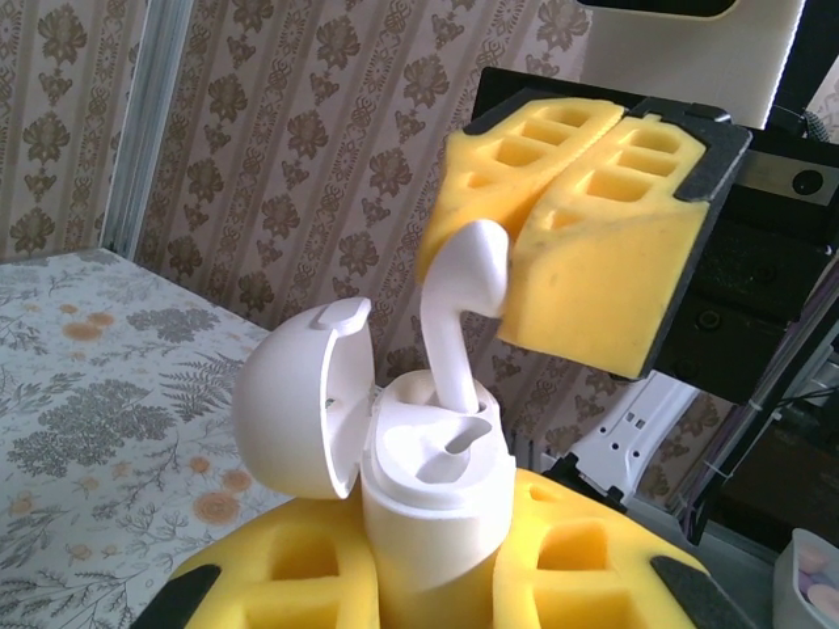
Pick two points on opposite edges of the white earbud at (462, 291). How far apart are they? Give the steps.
Real size ≈ 2.9 cm
Opposite edges: (437, 397), (480, 220)
Size in the image = sqrt((480 - 437)^2 + (397 - 220)^2) = 182 px
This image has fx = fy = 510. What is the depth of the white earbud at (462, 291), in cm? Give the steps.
Distance from the camera = focal length * real size / size in the image = 510 * 2.9 / 182 = 8.1 cm
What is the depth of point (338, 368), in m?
0.070
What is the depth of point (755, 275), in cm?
12.8
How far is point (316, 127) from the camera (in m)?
0.766
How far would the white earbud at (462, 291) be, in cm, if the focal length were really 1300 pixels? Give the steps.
Distance from the camera = focal length * real size / size in the image = 1300 * 2.9 / 182 = 20.7 cm
